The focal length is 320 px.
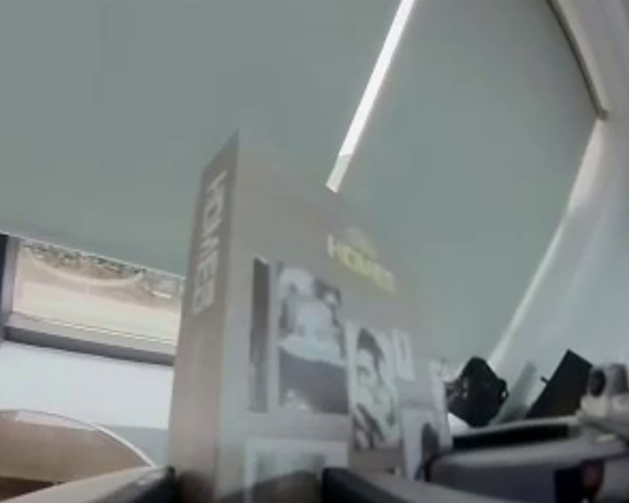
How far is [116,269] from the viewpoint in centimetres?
88.4

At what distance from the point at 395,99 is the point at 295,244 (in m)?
1.057

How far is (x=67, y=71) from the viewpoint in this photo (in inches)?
21.46

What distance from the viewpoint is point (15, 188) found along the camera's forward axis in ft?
1.773

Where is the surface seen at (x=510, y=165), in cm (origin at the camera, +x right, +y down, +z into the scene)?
(92.2, -42.2, 147.7)

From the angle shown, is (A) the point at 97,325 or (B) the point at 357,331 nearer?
(B) the point at 357,331

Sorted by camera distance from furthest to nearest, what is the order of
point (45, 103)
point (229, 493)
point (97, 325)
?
point (97, 325) > point (45, 103) > point (229, 493)

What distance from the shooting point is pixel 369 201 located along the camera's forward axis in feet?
3.572

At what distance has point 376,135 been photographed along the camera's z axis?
1.025 m

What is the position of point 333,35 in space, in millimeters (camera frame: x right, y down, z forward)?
(72, -600, 854)

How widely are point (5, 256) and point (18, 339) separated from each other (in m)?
0.289

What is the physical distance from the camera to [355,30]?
0.883m

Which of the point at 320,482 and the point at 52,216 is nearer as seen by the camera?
the point at 320,482

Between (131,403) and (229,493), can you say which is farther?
(131,403)

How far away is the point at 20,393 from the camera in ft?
1.742

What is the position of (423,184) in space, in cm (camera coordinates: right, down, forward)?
(39.4, -24.7, 119.4)

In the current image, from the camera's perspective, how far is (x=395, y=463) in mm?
114

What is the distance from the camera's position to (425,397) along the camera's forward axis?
0.470 feet

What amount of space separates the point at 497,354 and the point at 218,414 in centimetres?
248.4

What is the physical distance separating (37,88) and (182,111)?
332mm

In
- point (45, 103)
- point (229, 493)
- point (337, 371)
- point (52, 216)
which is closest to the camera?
point (229, 493)

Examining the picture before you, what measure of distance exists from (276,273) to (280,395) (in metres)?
0.041

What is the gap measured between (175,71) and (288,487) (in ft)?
2.721
